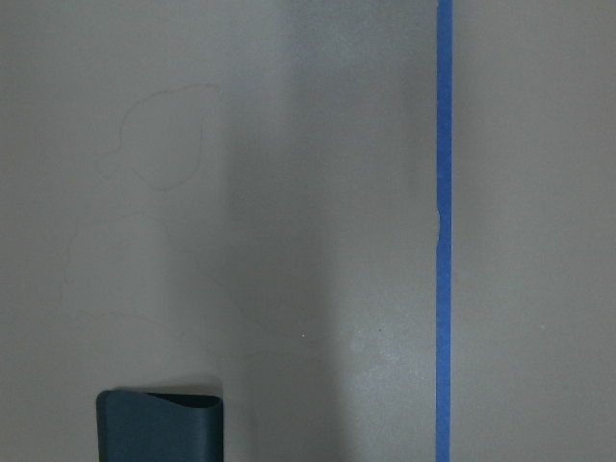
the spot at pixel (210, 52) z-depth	30.8 cm
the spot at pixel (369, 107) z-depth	30.0 cm
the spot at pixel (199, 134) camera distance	31.3 cm
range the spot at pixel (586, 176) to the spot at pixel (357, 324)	18.0 cm
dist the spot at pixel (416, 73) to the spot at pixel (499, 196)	9.9 cm
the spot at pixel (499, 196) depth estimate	29.6 cm
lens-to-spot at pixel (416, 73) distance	29.5 cm
